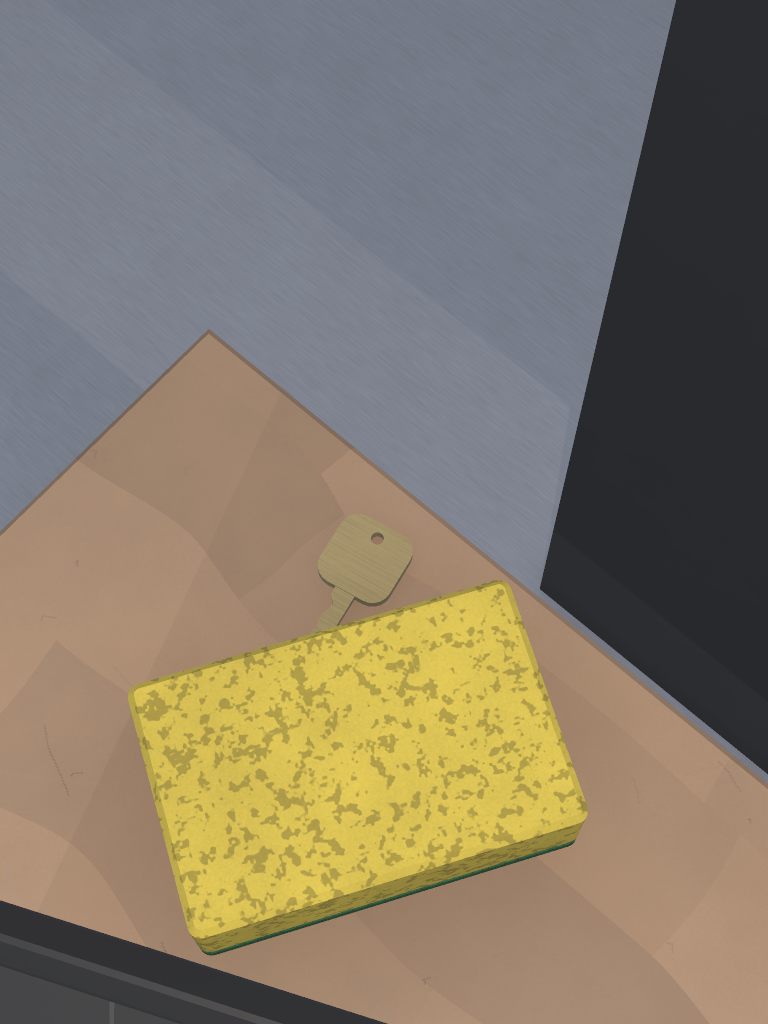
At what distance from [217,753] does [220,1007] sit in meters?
0.178

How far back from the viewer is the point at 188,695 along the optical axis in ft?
1.678

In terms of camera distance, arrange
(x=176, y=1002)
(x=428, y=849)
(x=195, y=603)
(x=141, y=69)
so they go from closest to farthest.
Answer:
(x=176, y=1002), (x=428, y=849), (x=195, y=603), (x=141, y=69)

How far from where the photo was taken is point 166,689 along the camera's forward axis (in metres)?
0.512

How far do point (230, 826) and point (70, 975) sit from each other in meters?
0.162

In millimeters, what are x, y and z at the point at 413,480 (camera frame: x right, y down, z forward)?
(25, -27, 1557)

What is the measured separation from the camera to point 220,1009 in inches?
12.98

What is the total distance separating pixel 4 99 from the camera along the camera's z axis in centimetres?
170.1

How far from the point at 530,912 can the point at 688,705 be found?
972 millimetres

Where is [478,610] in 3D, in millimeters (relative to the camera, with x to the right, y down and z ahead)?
(27, 28, 520)

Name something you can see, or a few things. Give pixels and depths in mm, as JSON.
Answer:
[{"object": "sponge", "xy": [355, 766], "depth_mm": 504}]

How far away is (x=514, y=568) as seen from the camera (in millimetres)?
1527

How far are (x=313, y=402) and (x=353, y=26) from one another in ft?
1.303

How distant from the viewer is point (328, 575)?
55.8 centimetres

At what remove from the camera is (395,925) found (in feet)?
1.715

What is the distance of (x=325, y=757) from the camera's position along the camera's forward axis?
1.656 feet

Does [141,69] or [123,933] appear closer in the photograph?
[123,933]

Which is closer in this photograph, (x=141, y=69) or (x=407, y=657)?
(x=407, y=657)
